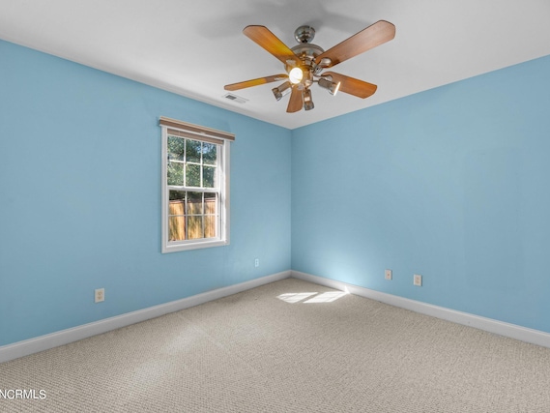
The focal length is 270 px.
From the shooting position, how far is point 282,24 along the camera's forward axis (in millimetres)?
1942

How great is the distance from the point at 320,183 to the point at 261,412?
10.2ft

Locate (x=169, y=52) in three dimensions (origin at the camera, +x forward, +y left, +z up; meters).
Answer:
(2.29, 0.90, 1.32)

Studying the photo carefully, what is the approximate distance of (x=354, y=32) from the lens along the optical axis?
2.02 meters

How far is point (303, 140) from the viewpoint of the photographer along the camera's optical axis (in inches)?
172

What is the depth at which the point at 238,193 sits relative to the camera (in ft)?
12.5

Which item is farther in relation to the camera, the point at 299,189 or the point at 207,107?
the point at 299,189

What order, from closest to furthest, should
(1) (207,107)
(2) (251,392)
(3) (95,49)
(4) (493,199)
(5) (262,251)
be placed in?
(2) (251,392) < (3) (95,49) < (4) (493,199) < (1) (207,107) < (5) (262,251)

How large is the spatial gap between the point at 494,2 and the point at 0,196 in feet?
12.3

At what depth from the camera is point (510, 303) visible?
101 inches

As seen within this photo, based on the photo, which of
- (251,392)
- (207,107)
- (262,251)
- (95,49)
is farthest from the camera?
(262,251)

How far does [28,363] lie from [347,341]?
2.59m

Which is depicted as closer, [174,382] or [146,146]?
[174,382]

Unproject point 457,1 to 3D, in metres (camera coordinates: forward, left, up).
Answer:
(1.74, -1.15, 1.30)

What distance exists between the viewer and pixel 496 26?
1.98 m

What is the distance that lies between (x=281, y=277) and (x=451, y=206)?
8.41 feet

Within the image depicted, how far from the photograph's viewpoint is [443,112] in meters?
2.97

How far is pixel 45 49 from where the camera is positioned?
2.22 meters

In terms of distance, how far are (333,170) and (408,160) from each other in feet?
3.39

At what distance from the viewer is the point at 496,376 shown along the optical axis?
1.98m

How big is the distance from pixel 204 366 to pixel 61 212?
1.80m

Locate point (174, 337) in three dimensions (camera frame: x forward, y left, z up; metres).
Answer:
(2.50, 0.94, -1.22)

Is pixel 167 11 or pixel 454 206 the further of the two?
pixel 454 206
